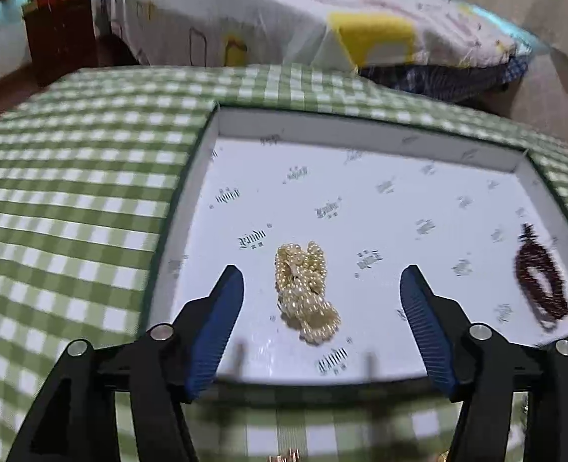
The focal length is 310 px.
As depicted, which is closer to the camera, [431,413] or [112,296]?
[431,413]

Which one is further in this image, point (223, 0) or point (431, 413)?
point (223, 0)

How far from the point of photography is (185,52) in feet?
2.32

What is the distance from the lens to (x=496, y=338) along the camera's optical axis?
0.218ft

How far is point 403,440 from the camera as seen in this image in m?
0.13

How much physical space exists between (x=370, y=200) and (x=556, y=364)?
193 millimetres

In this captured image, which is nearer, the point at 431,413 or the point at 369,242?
the point at 431,413

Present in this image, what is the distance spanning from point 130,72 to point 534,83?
177.2cm

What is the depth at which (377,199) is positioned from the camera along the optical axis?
0.24 metres

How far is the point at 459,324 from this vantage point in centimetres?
7.7

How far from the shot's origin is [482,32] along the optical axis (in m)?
0.83

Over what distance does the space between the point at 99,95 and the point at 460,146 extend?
0.41m

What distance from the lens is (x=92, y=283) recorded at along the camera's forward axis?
0.562ft

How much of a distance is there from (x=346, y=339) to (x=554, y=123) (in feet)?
5.84

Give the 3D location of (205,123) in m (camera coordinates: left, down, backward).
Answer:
(0.063, -0.082, -0.225)

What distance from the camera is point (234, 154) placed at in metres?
0.25

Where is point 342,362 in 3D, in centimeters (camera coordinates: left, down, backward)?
(-3.0, 7.3, -15.7)
